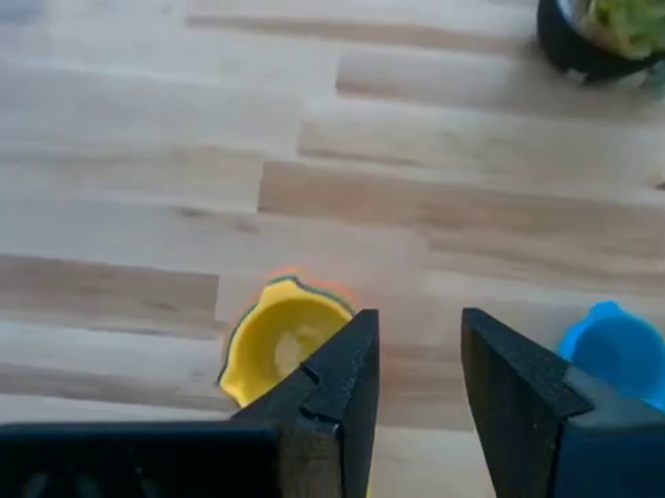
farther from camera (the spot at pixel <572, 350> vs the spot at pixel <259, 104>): The spot at pixel <259, 104>
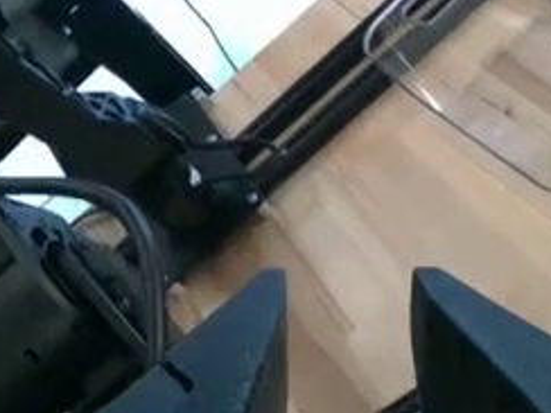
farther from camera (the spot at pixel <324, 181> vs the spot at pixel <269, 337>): The spot at pixel <324, 181>
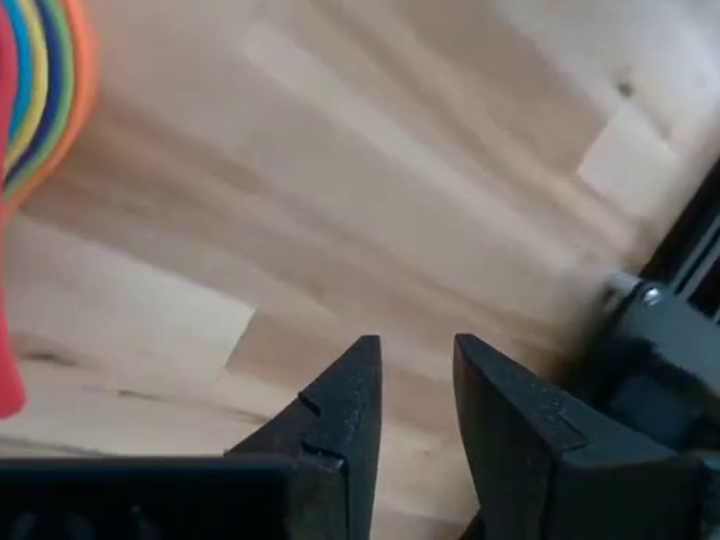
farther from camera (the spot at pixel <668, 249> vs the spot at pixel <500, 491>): The spot at pixel <668, 249>
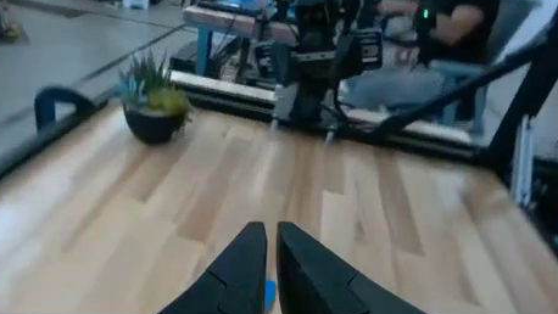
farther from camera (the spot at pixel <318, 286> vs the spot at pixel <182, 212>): The spot at pixel <182, 212>
